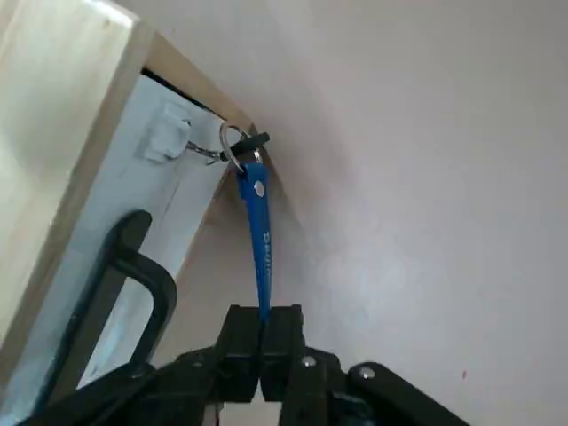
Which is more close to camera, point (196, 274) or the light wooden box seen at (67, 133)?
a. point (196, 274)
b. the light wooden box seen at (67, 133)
b
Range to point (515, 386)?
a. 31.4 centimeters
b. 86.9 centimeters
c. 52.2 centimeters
a
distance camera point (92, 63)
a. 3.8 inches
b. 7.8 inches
a
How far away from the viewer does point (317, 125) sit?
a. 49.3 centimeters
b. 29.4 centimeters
b
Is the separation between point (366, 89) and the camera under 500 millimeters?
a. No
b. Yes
b
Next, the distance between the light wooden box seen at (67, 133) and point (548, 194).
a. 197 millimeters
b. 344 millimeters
b
